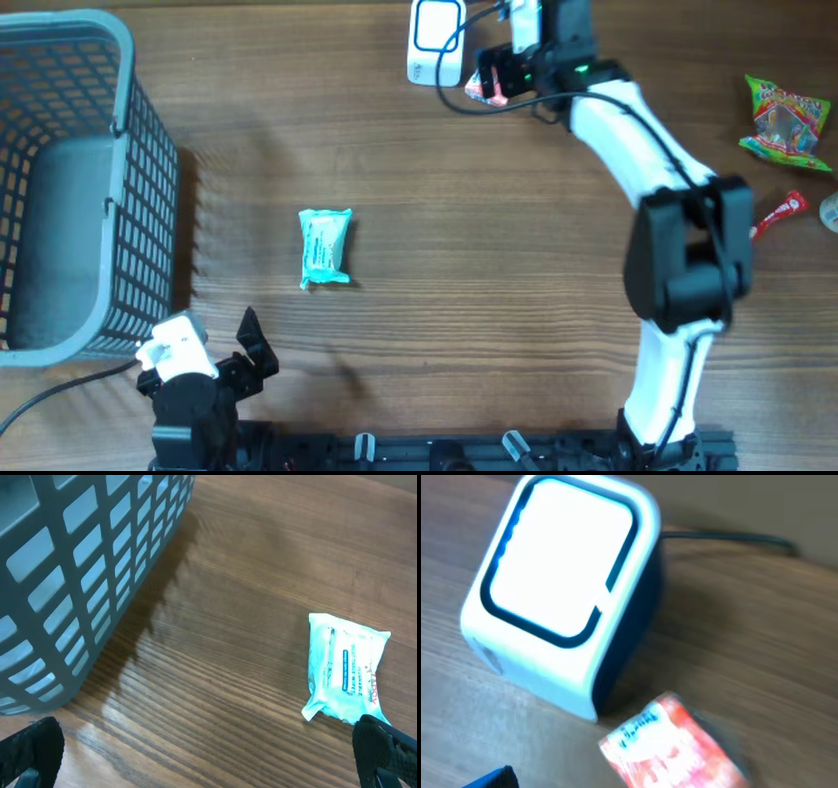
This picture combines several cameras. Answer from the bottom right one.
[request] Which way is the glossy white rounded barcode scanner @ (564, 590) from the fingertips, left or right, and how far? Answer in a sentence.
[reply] I need to move sideways to line up with the glossy white rounded barcode scanner @ (564, 590), and the move is 2.3 inches to the left.
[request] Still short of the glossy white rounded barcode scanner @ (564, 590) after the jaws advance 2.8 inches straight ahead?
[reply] yes
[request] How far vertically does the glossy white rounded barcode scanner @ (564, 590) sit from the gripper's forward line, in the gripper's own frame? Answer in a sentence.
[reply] From the hand camera's perspective, the glossy white rounded barcode scanner @ (564, 590) is offset from the gripper centerline by 1.3 inches up.
